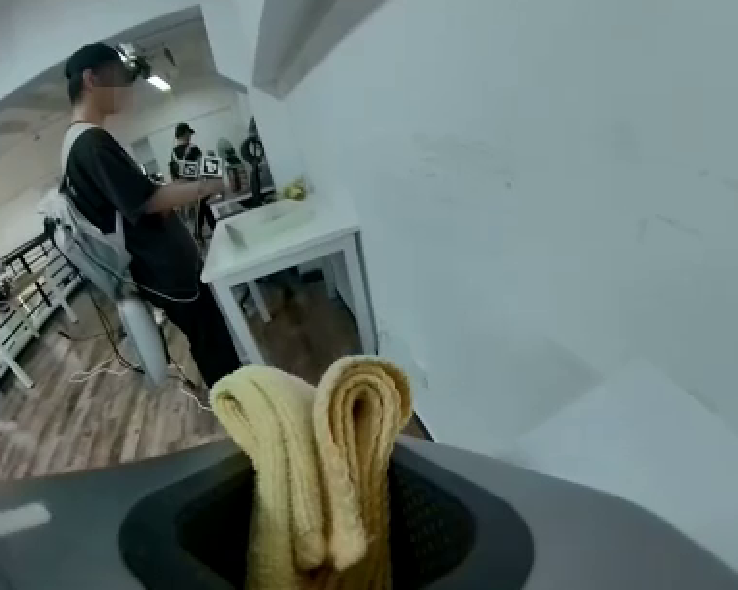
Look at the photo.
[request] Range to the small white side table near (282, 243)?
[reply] 105.3 centimeters
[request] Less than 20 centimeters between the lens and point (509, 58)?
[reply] No
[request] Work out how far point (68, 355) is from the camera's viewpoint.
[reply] 198.6 centimeters
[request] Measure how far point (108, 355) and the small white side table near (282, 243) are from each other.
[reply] 222.0 centimeters
